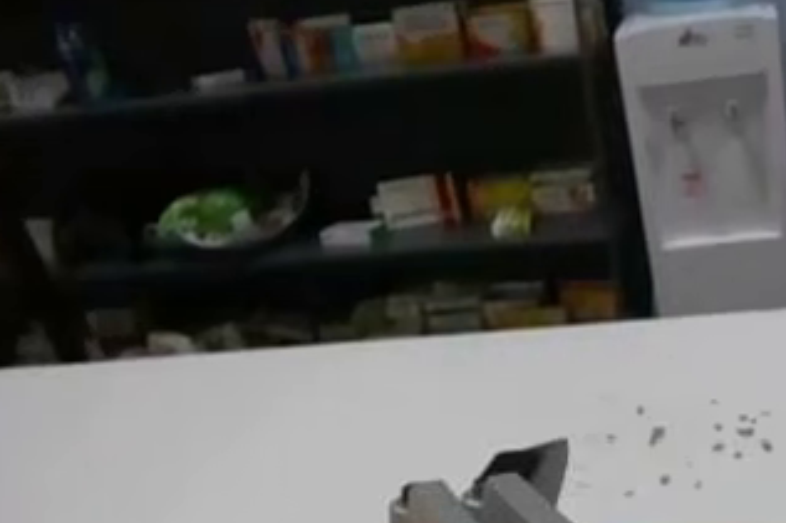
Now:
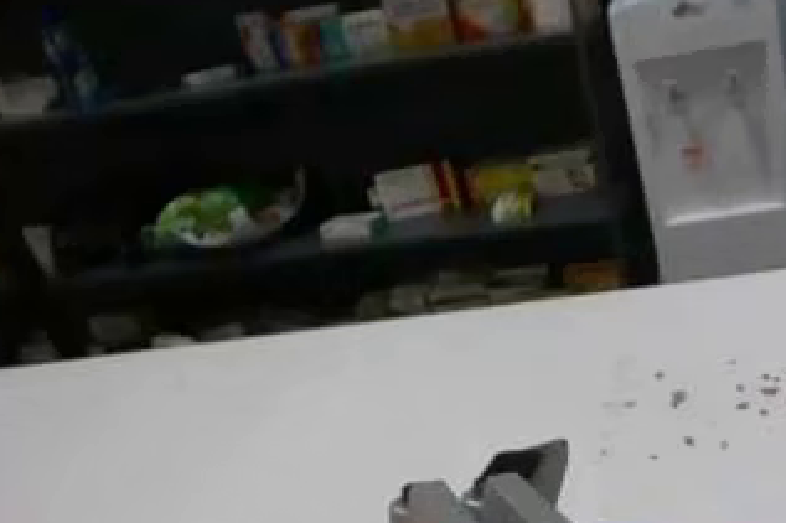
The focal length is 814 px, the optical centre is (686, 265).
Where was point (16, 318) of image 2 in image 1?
[13, 308]
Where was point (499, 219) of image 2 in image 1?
[499, 234]
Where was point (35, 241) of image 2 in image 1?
[38, 234]
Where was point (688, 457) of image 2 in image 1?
[665, 492]
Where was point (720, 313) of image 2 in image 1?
[703, 351]
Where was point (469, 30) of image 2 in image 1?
[477, 48]
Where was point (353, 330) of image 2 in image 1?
[348, 349]
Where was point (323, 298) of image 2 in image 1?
[320, 303]
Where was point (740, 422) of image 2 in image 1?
[714, 462]
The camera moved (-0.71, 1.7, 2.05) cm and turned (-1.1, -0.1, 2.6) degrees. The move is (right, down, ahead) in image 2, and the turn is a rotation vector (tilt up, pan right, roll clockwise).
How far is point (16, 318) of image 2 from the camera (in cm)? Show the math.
Same point in image 1: (13, 308)
Lens distortion: too large to triangulate
Depth: about 223.7 cm
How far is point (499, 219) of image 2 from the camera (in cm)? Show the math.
Same point in image 1: (499, 234)
Lens distortion: small
With the camera's turn undone = (499, 234) rotated by (1.1, 0.1, -2.6) degrees = (499, 227)
Shift in y = 227 - 219 = 8 px, too small to triangulate
Depth: about 173.8 cm
